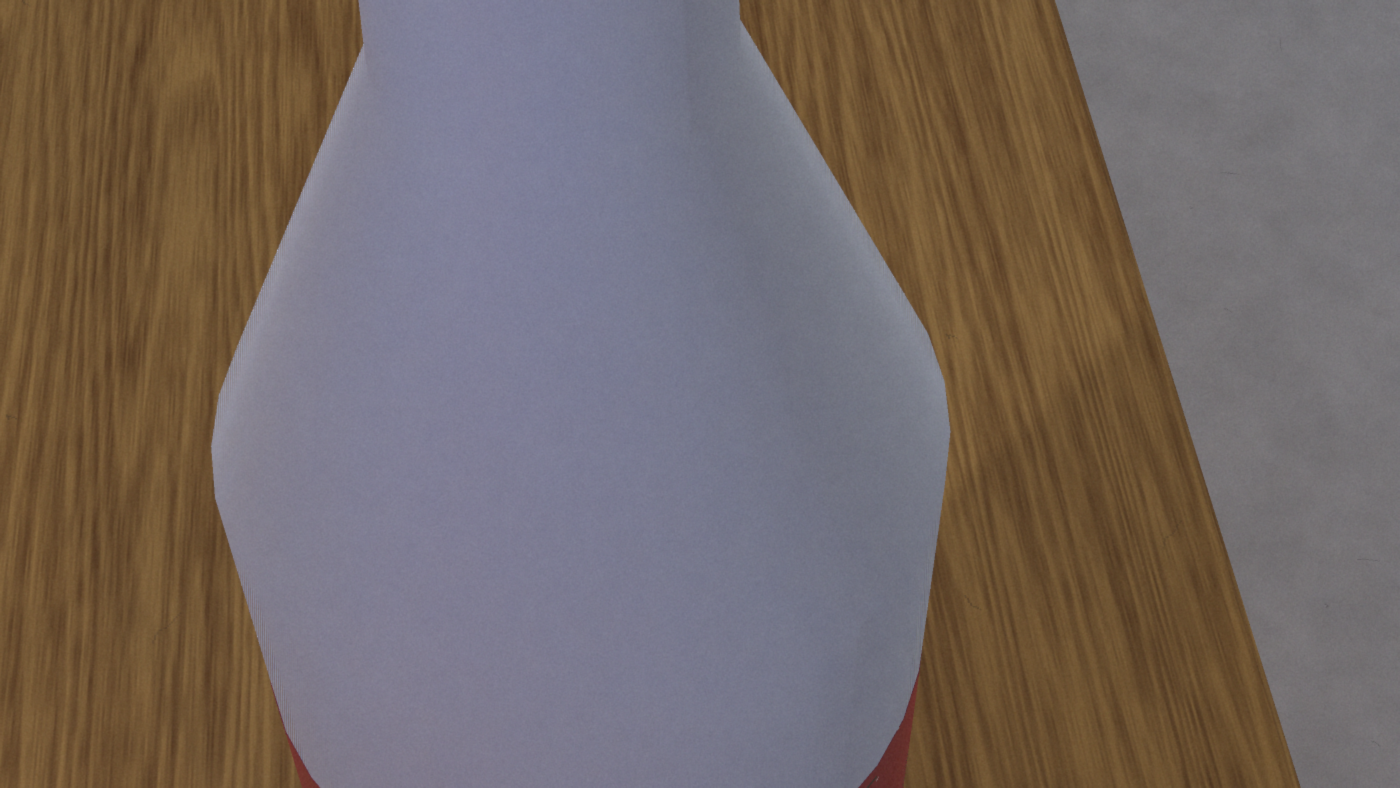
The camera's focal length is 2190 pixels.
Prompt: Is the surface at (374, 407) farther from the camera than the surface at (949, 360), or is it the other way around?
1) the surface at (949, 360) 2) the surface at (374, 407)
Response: 1) the surface at (949, 360)

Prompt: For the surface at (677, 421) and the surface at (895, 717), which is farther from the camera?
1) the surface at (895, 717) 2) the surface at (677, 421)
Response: 1) the surface at (895, 717)

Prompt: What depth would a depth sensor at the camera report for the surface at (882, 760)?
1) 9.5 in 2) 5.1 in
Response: 1) 9.5 in

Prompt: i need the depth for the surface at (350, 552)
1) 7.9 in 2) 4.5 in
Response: 1) 7.9 in

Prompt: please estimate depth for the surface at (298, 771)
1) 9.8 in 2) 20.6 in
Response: 1) 9.8 in

